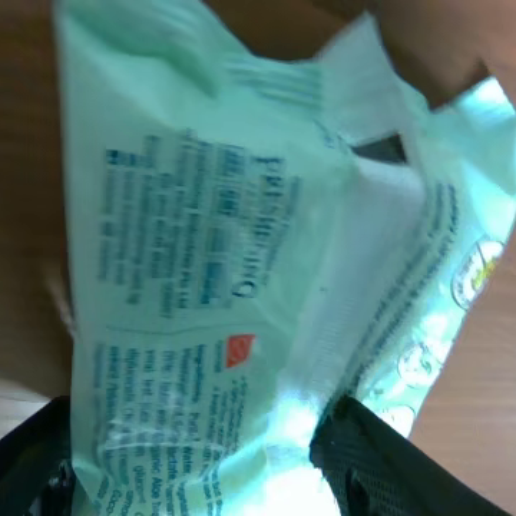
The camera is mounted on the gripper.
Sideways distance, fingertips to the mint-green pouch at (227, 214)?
Right by 5 millimetres
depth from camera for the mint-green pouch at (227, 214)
Around 82 millimetres
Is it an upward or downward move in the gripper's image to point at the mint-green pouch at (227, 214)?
Up
